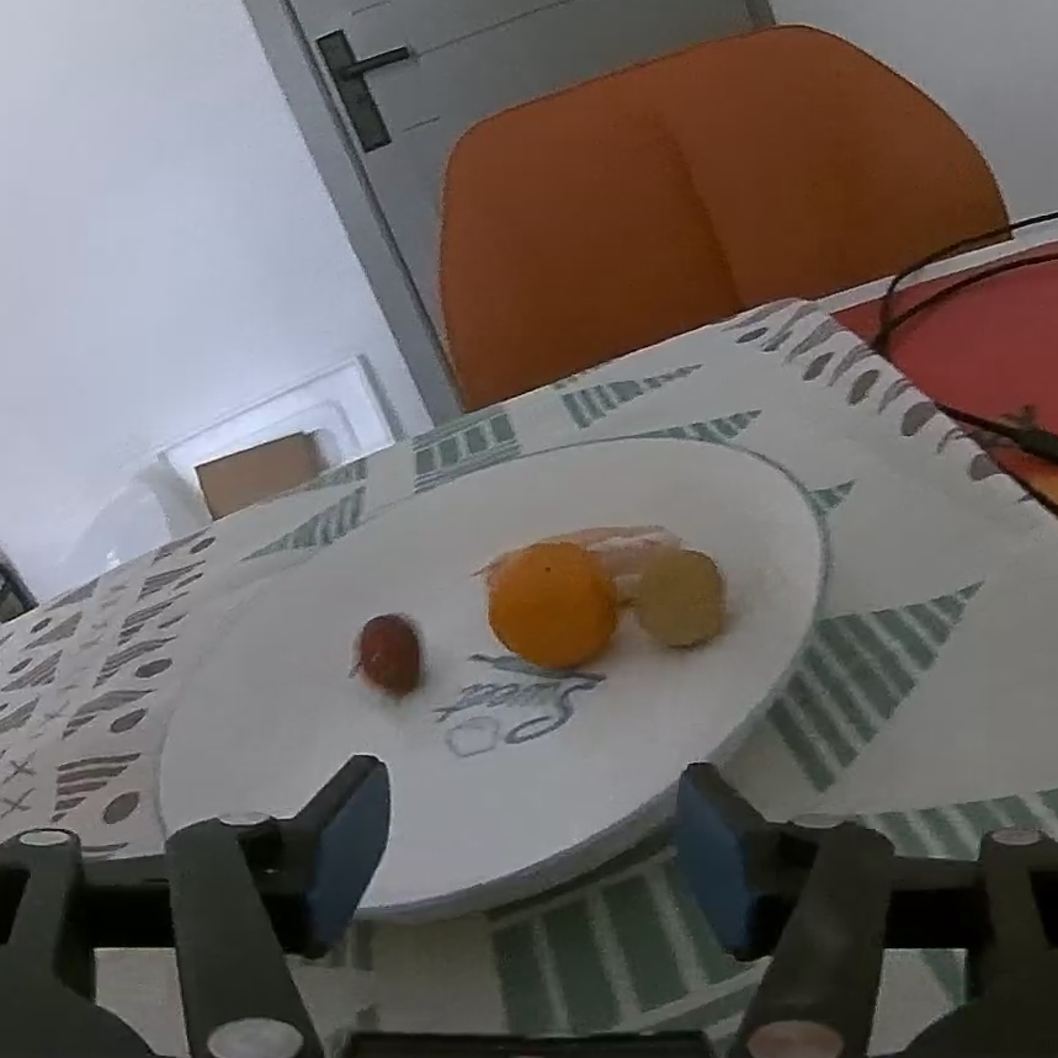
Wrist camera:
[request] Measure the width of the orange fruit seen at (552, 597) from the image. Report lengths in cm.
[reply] Roughly 3.9 centimeters.
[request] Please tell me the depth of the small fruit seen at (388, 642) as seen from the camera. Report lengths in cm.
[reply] Depth: 30.3 centimeters.
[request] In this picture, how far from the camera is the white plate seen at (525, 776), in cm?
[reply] Somewhere near 25.1 centimeters.
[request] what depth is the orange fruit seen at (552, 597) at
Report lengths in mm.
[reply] Estimated at 277 millimeters.
